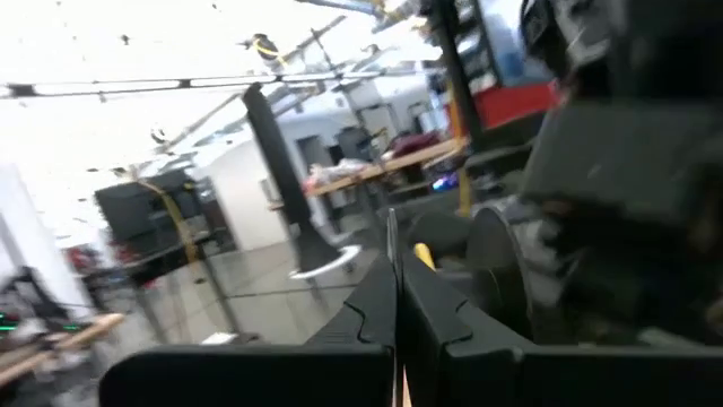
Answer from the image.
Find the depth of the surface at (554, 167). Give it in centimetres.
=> Close to 12.1 centimetres.
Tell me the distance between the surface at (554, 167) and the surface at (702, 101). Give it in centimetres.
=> Just about 6.6 centimetres.
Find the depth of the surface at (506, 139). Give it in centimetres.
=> Estimated at 83.6 centimetres.
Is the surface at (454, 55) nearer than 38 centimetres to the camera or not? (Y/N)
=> N.
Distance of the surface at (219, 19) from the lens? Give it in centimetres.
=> Close to 386.0 centimetres.
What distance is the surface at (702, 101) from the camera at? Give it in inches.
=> 5.2 inches from the camera.
